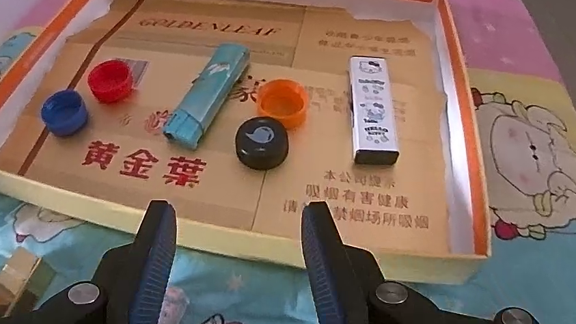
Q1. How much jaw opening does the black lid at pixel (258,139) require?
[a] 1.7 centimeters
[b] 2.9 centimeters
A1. [b] 2.9 centimeters

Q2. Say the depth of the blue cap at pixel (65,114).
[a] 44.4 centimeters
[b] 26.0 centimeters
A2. [b] 26.0 centimeters

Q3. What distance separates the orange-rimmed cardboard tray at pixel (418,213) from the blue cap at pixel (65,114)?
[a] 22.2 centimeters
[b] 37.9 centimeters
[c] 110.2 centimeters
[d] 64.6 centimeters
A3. [a] 22.2 centimeters

